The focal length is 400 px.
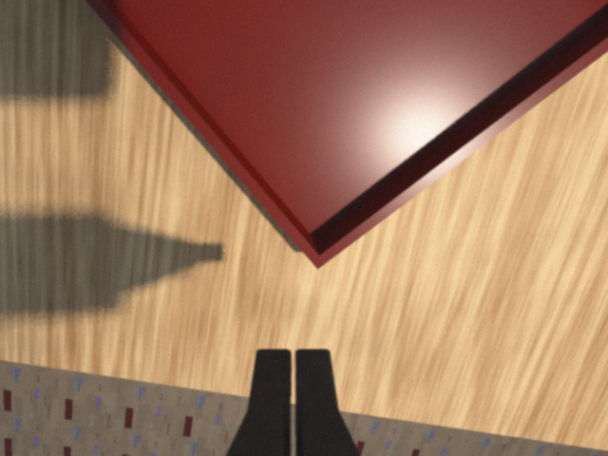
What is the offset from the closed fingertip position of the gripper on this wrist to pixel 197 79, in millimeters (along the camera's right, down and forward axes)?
(-43, -100, 61)

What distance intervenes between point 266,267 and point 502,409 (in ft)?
0.519

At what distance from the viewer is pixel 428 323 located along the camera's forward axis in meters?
0.212

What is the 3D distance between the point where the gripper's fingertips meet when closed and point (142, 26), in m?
0.146

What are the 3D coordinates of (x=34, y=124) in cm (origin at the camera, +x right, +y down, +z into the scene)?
(-12.1, -4.6, 17.7)

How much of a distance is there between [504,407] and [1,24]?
31.1cm

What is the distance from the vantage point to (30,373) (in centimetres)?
125.3

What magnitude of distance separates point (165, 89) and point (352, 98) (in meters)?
0.078

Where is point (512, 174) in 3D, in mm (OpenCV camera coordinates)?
(98, -25, 191)

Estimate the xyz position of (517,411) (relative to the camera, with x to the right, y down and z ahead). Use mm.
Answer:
(121, 104, 231)

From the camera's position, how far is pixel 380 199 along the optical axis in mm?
180

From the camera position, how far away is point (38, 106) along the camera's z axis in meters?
0.175

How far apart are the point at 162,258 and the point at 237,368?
72 mm

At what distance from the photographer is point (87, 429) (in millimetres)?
1321

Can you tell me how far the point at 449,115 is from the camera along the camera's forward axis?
0.588ft

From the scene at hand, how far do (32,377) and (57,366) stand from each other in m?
1.337

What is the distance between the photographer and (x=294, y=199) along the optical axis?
18.8cm

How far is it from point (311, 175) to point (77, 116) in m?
0.108

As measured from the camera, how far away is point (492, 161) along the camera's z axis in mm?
189

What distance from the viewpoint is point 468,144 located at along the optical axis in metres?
0.163
